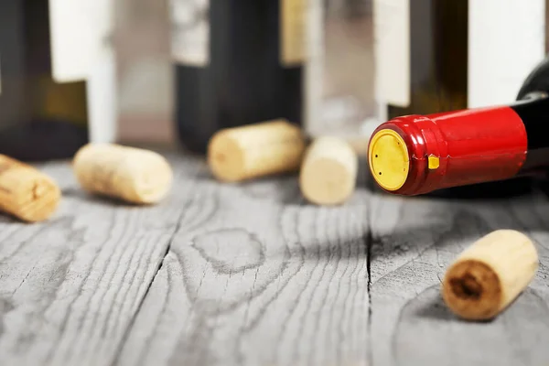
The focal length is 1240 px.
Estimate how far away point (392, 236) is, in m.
0.541
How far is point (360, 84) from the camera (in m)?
0.771
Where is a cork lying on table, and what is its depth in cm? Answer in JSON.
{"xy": [123, 172], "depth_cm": 58.7}
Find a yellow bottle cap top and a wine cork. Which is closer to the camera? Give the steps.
Yellow bottle cap top: at (389, 159), depth ~ 47.3 cm
Wine cork: at (489, 274), depth ~ 42.8 cm
Compare the depths: 42.8 < 47.3
Closer to the camera: wine cork
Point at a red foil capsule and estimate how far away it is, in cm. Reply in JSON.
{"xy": [448, 150], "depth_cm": 46.2}
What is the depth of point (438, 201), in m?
0.604
